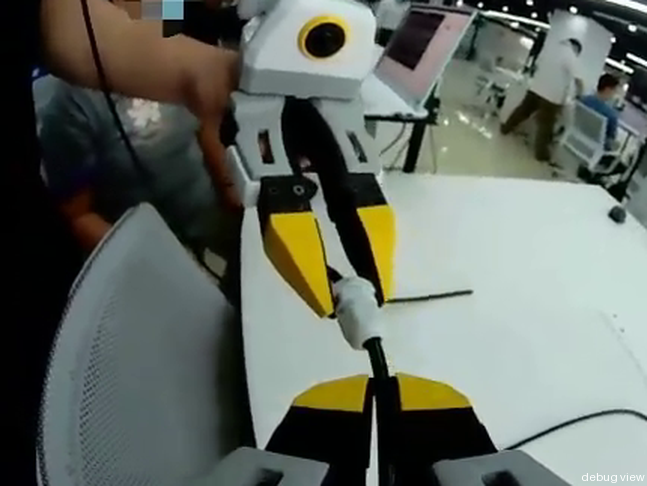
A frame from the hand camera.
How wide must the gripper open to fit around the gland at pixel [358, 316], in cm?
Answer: 2.0 centimeters.
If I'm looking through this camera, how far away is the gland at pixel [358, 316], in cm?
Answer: 13.2 centimeters.
